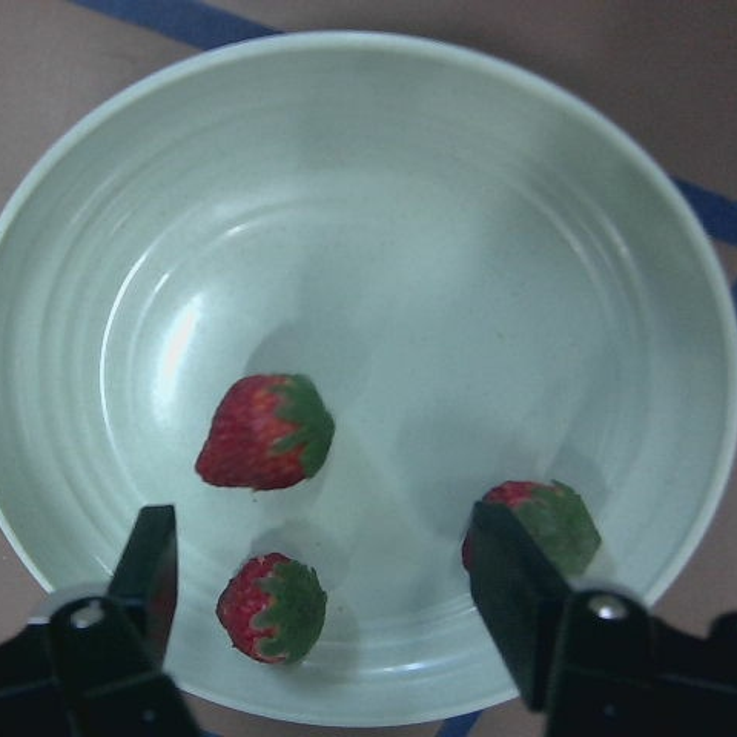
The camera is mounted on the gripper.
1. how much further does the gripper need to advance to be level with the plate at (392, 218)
~35 millimetres
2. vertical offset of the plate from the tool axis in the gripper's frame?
Up: 70 millimetres
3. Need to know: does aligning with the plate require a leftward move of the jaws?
No
